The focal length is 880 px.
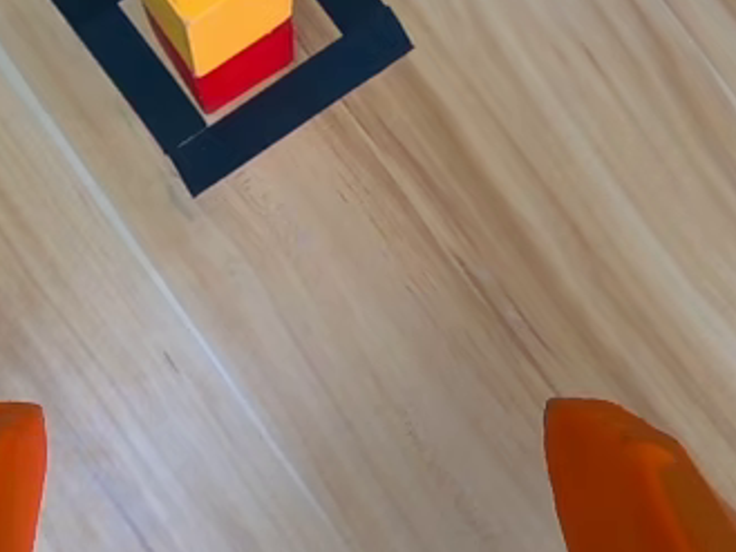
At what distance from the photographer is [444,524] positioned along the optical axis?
32.2cm

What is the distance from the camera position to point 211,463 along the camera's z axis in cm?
31.9

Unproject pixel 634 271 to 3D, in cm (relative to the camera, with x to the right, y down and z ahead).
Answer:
(9.9, -0.1, 34.4)

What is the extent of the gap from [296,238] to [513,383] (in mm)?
98

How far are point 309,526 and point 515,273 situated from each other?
122mm

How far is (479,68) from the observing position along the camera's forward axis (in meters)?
0.353

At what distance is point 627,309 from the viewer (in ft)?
1.120

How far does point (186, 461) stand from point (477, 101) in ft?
0.576

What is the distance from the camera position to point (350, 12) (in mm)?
353

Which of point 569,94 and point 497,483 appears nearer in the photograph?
point 497,483

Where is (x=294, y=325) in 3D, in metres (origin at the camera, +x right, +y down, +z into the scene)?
(-0.028, 0.019, 0.330)

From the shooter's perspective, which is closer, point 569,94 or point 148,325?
point 148,325

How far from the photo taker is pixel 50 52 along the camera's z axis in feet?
1.120

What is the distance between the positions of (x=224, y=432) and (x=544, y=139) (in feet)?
0.538

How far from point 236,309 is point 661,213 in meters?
0.164

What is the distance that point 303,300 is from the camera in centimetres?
33.2

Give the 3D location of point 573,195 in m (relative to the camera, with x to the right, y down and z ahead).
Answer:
(0.076, -0.029, 0.347)

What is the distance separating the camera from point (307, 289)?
33.3 centimetres

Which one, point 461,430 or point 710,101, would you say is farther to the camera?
point 710,101

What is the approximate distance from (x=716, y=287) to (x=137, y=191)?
22.1cm

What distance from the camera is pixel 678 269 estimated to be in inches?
13.60
